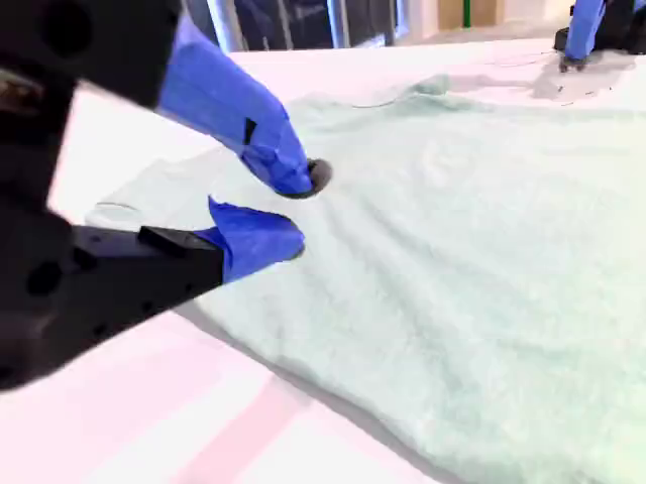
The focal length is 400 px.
Quick one: depth of the spot at pixel (399, 351)?
=> 8.4 inches.
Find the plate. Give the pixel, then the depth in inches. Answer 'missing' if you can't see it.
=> missing
Which is nearer in depth, the spot at pixel (190, 320) or the spot at pixel (341, 213)?
=> The spot at pixel (190, 320).
